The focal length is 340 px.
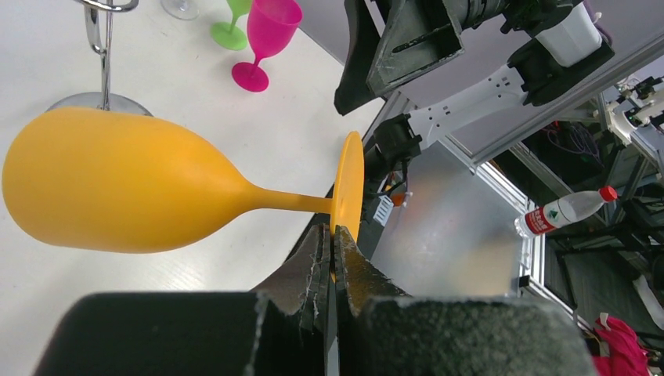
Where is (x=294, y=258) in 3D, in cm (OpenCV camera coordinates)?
(-1.3, 2.0, 10.2)

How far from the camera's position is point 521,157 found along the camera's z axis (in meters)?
2.534

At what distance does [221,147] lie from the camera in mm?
570

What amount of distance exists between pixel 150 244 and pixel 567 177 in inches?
120.02

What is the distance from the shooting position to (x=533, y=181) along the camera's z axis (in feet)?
8.453

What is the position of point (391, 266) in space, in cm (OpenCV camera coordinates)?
(10.2, 14.3, 64.3)

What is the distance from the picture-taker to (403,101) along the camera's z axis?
90.3 centimetres

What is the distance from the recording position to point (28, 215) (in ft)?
0.505

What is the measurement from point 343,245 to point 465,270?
703 mm

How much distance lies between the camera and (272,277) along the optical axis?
89 mm

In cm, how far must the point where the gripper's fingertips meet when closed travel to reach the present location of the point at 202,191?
7.0

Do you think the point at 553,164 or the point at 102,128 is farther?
the point at 553,164

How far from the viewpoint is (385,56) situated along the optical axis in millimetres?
256

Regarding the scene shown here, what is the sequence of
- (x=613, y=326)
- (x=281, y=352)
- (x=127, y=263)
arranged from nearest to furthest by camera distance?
(x=281, y=352) → (x=127, y=263) → (x=613, y=326)

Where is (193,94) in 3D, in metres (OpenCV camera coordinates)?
(-0.251, -0.168, 0.588)

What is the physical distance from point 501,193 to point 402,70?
31.88 inches

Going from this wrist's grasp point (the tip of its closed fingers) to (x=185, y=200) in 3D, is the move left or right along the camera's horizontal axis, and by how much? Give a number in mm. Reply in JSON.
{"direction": "left", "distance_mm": 72}

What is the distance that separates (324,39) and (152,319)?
94.0 centimetres

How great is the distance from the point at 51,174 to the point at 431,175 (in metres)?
0.769

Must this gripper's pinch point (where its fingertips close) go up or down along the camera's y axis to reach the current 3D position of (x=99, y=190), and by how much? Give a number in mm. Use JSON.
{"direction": "up", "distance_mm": 19}

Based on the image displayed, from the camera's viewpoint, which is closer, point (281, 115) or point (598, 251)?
point (281, 115)

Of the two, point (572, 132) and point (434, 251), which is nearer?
point (434, 251)

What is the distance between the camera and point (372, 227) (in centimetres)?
65.9

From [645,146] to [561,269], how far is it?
99.5 centimetres

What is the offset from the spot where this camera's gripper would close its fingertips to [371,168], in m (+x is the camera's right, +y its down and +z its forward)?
(0.070, -0.063, 0.533)

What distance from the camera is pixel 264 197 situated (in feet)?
0.586

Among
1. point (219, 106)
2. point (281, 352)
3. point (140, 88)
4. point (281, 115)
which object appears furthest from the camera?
point (281, 115)
